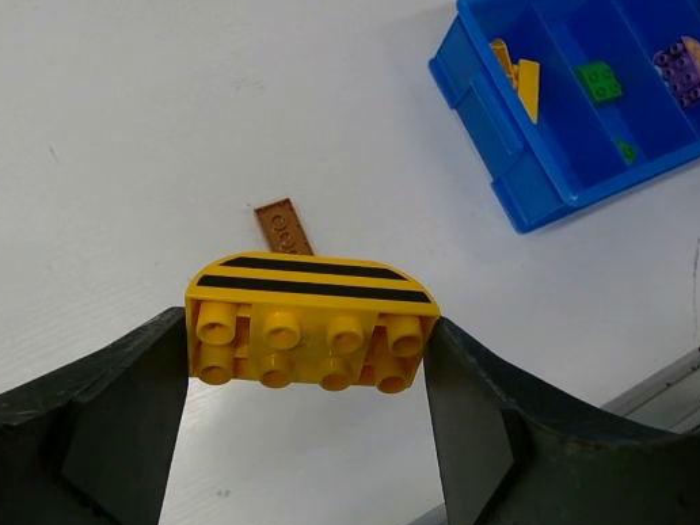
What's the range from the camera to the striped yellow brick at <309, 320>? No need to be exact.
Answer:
The striped yellow brick at <309, 320> sits about 13 centimetres away.
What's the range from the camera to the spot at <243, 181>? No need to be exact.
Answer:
The spot at <243, 181> sits about 44 centimetres away.
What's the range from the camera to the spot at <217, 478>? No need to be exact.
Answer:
The spot at <217, 478> sits about 38 centimetres away.
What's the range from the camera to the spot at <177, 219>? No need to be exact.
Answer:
The spot at <177, 219> sits about 42 centimetres away.
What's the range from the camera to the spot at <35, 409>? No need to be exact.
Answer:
The spot at <35, 409> sits about 8 centimetres away.
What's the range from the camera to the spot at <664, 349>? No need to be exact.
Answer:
The spot at <664, 349> sits about 49 centimetres away.
